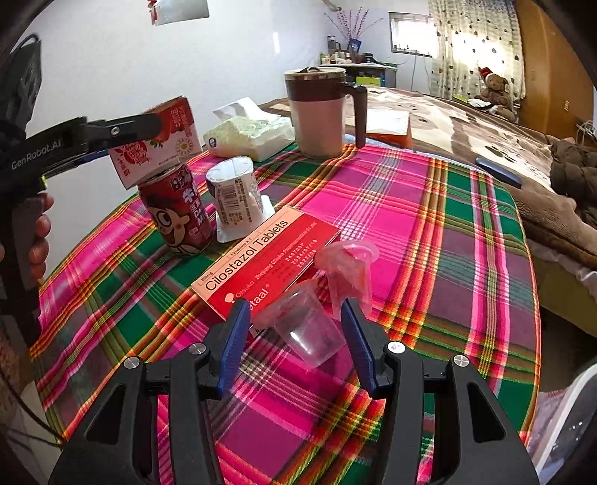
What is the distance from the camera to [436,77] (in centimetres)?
147.3

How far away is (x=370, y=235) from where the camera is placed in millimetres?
193

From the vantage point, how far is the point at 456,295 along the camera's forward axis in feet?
0.446

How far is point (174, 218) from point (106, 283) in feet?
0.410

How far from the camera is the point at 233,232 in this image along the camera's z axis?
210 mm

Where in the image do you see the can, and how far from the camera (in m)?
(177, 213), 0.171 m

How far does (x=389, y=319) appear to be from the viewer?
136 millimetres

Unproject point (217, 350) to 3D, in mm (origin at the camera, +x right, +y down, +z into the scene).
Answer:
(-28, 38, 77)

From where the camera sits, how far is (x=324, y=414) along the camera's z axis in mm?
101

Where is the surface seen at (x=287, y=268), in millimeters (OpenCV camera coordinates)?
(-3, 14, 157)

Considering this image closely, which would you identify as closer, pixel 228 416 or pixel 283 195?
pixel 228 416

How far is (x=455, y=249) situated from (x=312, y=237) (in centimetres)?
13.0

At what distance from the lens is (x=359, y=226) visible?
20.2 cm

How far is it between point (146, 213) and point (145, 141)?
0.582ft

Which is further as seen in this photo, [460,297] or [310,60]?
[310,60]

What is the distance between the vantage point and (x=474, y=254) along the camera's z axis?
158 mm

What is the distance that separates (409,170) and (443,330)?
0.223 m

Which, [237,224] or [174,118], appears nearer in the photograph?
[174,118]
